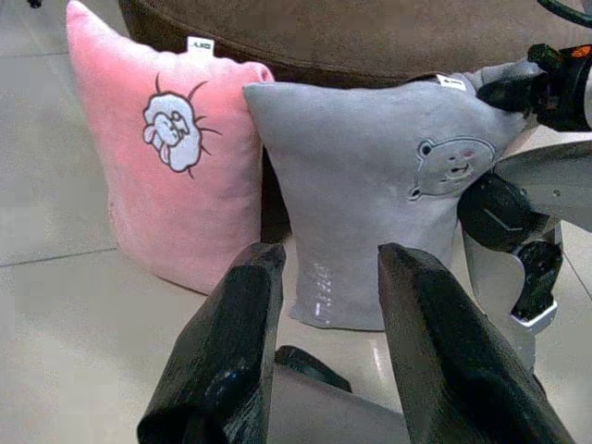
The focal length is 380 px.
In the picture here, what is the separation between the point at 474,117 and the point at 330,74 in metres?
0.151

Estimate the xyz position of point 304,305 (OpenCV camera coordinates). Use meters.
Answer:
(0.008, 0.129, 0.577)

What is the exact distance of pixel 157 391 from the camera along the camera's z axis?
0.060 metres

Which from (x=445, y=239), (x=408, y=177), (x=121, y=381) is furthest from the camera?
(x=121, y=381)

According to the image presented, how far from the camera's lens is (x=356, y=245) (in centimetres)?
42.5

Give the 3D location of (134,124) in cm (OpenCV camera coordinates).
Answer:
(-17.3, -10.2, 39.3)

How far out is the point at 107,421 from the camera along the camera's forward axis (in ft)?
1.706

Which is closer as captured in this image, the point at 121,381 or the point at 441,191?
the point at 441,191

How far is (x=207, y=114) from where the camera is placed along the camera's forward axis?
36.7 centimetres

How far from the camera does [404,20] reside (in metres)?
0.376

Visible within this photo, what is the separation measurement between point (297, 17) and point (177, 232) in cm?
28.2

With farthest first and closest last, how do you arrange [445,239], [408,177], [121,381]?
[121,381], [445,239], [408,177]

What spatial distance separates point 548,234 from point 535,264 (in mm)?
35

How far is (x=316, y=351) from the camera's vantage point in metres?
0.577

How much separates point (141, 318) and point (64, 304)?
12.7 cm

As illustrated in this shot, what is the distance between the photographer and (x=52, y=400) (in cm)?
52.8

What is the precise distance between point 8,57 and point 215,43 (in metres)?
0.764

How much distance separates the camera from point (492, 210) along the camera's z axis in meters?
0.384

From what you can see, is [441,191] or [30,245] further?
[30,245]

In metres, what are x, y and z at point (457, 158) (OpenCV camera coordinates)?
(0.147, -0.059, 0.349)

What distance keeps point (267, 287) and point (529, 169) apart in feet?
1.222

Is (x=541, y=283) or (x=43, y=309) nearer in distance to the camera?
(x=541, y=283)

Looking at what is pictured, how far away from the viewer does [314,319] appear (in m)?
0.579
